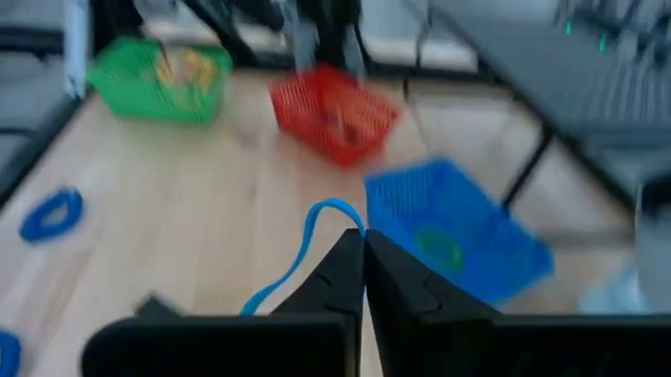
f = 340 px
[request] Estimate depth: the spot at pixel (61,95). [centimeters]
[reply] 46.5 centimeters
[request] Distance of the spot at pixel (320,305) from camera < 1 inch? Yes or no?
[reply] no
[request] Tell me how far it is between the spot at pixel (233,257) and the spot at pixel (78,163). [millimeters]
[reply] 221 millimeters
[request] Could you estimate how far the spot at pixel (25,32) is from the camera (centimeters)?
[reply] 53.1 centimeters
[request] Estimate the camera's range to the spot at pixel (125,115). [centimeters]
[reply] 44.8 centimeters
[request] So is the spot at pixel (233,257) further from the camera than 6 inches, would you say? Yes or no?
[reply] yes
